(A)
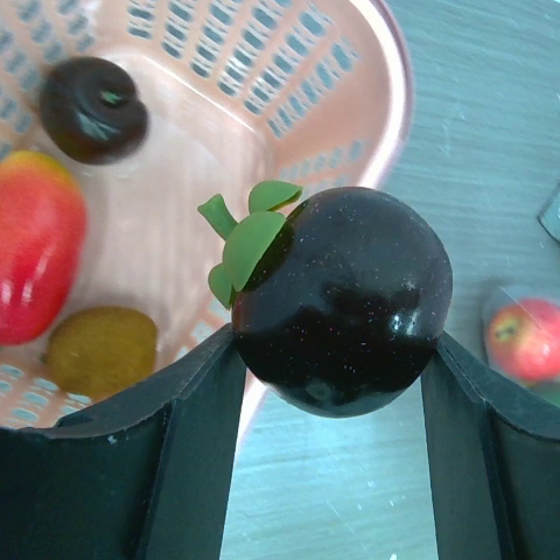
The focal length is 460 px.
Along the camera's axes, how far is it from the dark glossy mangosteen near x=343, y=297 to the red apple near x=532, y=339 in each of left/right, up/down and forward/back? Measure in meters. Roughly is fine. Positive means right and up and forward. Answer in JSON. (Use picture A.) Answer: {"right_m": 0.18, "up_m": -0.05, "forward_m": 0.30}
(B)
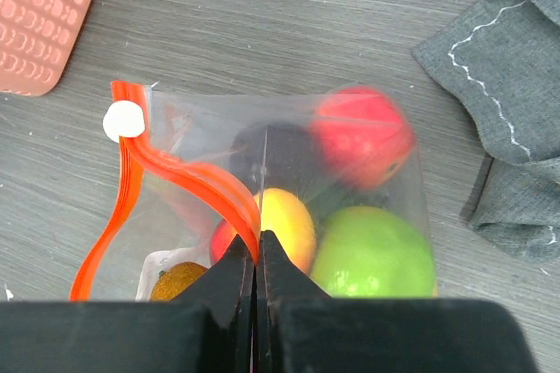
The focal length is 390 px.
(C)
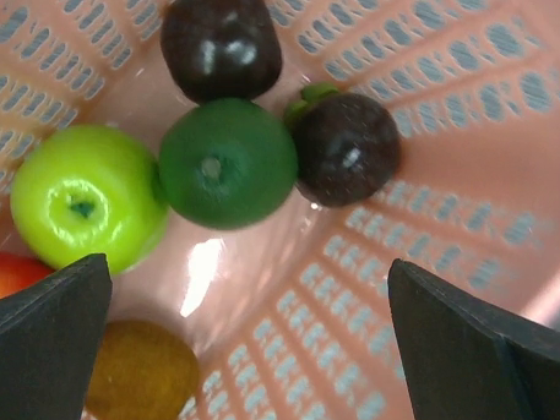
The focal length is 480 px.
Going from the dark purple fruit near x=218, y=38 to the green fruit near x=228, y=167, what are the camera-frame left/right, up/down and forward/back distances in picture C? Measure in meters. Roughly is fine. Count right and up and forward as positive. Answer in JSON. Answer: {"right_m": 0.01, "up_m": -0.07, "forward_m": -0.03}
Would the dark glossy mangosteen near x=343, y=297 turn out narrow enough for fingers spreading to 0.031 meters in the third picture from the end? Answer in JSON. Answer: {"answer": false}
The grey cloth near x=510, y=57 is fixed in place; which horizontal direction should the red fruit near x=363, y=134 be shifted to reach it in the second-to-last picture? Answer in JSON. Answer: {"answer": "right"}
